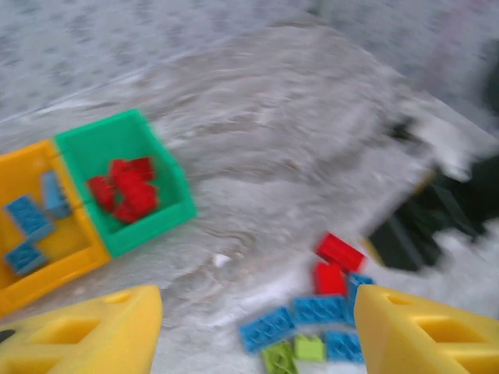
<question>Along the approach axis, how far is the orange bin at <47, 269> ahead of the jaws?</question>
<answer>20 cm</answer>
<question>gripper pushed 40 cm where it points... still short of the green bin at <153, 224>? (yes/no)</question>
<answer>no</answer>
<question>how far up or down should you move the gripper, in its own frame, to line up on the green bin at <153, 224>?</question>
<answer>14 cm down</answer>
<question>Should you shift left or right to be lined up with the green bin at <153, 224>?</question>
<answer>left</answer>
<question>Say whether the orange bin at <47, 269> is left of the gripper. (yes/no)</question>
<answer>yes</answer>
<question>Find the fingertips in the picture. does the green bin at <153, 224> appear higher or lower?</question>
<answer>higher</answer>
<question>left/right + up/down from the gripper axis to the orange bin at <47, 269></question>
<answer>24 cm left, 16 cm down</answer>
